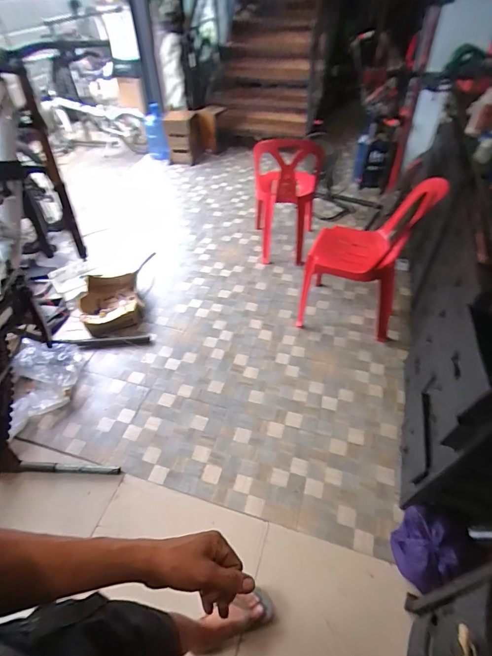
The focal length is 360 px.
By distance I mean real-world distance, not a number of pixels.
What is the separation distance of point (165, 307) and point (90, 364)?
1.745ft

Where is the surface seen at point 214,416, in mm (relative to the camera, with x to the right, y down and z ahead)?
(-142, 395, 1596)

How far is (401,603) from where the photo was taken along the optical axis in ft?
3.637

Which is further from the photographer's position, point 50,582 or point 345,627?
point 345,627

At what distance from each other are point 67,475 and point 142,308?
3.150 ft

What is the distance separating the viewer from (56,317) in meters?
2.029

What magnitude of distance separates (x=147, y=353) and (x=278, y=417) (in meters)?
0.771

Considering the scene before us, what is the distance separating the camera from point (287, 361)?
5.917ft

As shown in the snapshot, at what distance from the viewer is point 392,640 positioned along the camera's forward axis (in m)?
1.055

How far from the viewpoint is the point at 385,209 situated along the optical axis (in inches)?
102.64

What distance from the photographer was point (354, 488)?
137.2 centimetres

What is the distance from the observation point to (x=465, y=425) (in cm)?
92.1

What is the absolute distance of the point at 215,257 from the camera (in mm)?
2450

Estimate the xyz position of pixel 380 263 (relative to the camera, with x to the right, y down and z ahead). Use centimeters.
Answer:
(61.4, -29.5, 162.9)

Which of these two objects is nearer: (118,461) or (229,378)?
(118,461)

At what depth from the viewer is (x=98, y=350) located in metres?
1.878

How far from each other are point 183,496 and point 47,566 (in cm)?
107.9

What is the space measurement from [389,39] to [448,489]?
215.6 cm

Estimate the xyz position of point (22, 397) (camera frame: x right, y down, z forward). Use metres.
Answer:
(-1.035, 0.321, 1.657)

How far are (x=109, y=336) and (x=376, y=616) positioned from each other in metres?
1.642

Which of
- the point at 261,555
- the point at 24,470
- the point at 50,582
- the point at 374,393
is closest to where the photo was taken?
the point at 50,582

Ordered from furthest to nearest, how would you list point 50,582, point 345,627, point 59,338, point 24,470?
point 59,338 → point 24,470 → point 345,627 → point 50,582

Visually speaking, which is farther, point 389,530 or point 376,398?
point 376,398
